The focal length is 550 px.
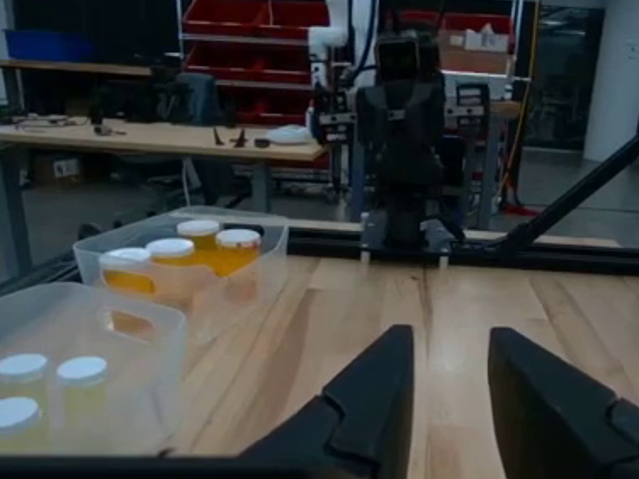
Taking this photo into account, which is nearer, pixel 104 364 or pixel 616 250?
pixel 104 364

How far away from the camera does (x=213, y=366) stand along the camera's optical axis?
0.488m

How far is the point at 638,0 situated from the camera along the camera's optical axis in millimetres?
4639

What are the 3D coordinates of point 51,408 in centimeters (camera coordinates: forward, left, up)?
(36.9, 16.5, -10.6)

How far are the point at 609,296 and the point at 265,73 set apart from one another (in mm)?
3758

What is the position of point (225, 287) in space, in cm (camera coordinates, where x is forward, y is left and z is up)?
(54.1, 8.7, -4.6)

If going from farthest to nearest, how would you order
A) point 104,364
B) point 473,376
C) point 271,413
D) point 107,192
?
point 107,192
point 473,376
point 271,413
point 104,364

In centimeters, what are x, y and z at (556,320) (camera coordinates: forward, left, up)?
(57.8, -26.4, -9.0)

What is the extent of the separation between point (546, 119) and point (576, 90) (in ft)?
1.246

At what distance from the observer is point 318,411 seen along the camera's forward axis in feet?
0.233

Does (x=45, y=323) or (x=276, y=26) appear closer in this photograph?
(x=45, y=323)

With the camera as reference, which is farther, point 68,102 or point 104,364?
point 68,102

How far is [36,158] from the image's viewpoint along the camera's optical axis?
16.210 ft

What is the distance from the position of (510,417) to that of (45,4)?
5299mm

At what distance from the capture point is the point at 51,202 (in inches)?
172.09

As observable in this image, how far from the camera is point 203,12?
4183 millimetres

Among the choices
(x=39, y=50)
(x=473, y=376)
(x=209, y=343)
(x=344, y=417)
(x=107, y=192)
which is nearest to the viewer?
(x=344, y=417)

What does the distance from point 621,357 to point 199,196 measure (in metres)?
3.456

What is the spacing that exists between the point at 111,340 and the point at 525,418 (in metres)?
0.403

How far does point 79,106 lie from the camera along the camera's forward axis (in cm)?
413.8

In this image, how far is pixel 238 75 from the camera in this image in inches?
162.91

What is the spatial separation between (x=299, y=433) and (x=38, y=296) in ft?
1.432

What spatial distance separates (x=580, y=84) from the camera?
15.982ft
